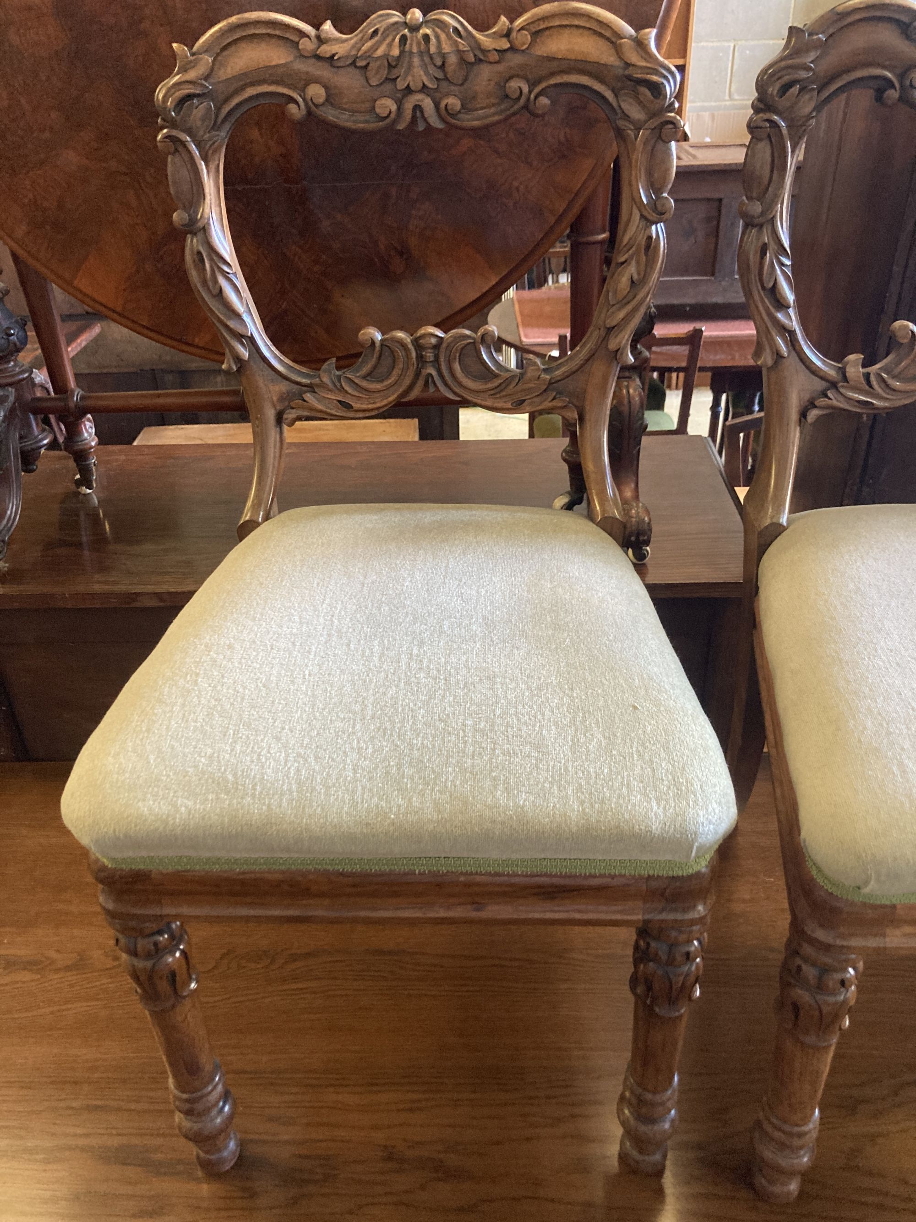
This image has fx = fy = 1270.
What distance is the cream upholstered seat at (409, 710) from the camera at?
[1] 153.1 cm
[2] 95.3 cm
[2] 95.3 cm
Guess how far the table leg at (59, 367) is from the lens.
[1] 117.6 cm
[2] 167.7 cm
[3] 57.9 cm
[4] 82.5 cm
[2] 167.7 cm
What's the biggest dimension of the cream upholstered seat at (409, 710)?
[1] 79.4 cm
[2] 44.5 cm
[2] 44.5 cm
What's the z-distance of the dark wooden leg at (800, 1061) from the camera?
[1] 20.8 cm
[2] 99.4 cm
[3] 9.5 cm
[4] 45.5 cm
[2] 99.4 cm
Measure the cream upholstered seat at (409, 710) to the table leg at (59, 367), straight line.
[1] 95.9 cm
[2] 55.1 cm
[1] 95.9 cm
